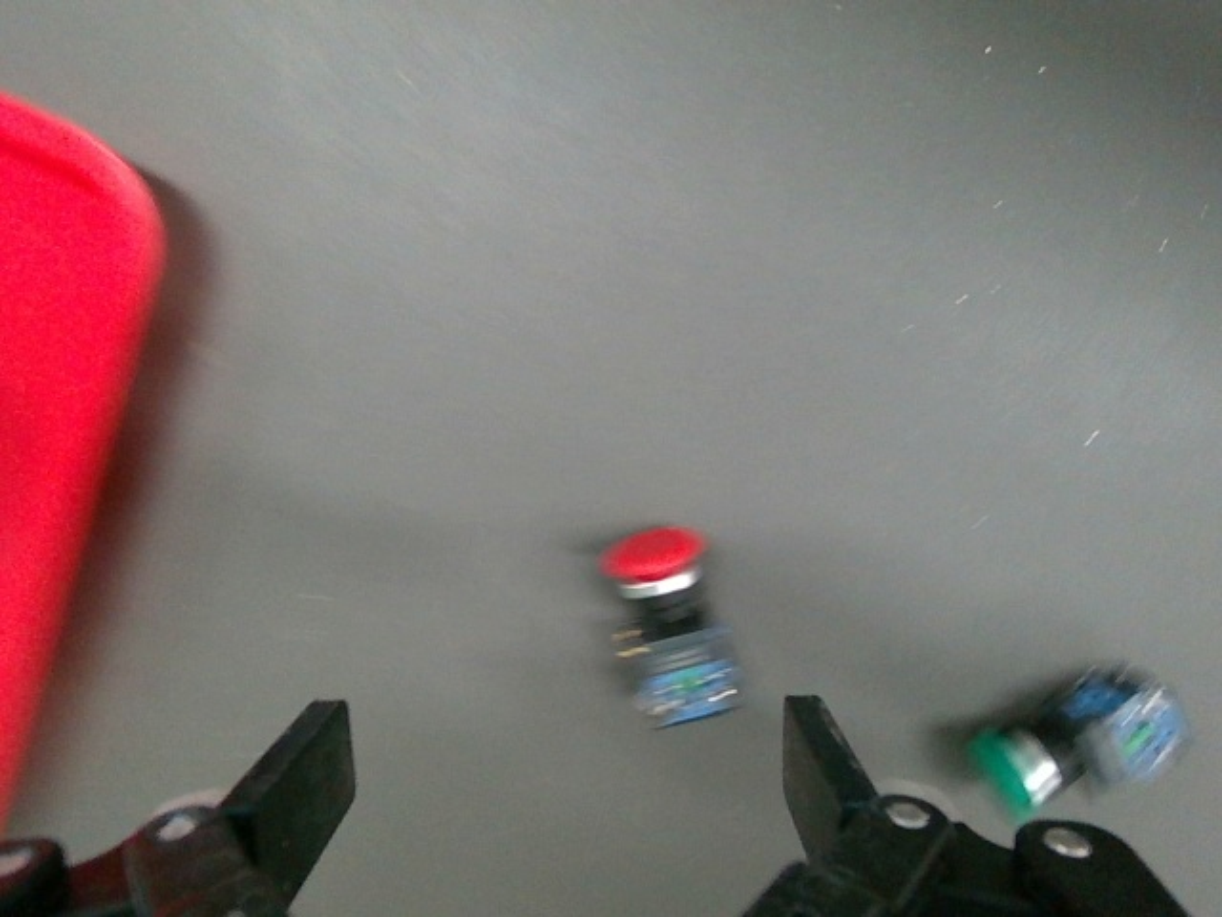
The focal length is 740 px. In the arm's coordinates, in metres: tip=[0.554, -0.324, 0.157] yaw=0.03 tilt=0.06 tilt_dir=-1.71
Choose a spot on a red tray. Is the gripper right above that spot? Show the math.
Red tray: pixel (83, 247)
Spot straight below the gripper: (597, 552)
Offset right in the picture ≈ -0.205 m
Offset up in the picture ≈ 0.134 m
Picture right, in the arm's axes = (cos(yaw), sin(yaw)) = (cos(0.03), sin(0.03)) = (1.000, 0.030)
Picture up, in the arm's axes = (-sin(yaw), cos(yaw)) = (-0.030, 1.000)
Move = offset right * picture right + offset up * picture up = -0.205 * (1.000, 0.030) + 0.134 * (-0.030, 1.000) = (-0.209, 0.128) m
Goal = tip + move = (0.554, -0.324) + (-0.209, 0.128) = (0.345, -0.196) m
Length of the move = sqrt((-0.209)^2 + 0.128^2) = 0.245 m
Lined up (within 0.02 m)? 0.245 >= 0.02, so no
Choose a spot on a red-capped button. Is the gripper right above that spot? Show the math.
Red-capped button: pixel (652, 554)
Spot straight below the gripper: (597, 552)
Offset right in the picture ≈ 0.023 m
Offset up in the picture ≈ 0.005 m
Picture right, in the arm's axes = (cos(yaw), sin(yaw)) = (cos(0.03), sin(0.03)) = (1.000, 0.030)
Picture up, in the arm's axes = (-sin(yaw), cos(yaw)) = (-0.030, 1.000)
Move = offset right * picture right + offset up * picture up = 0.023 * (1.000, 0.030) + 0.005 * (-0.030, 1.000) = (0.023, 0.006) m
Goal = tip + move = (0.554, -0.324) + (0.023, 0.006) = (0.577, -0.318) m
Length of the move = sqrt(0.023^2 + 0.006^2) = 0.024 m
Lined up (within 0.02 m)? 0.024 >= 0.02, so no
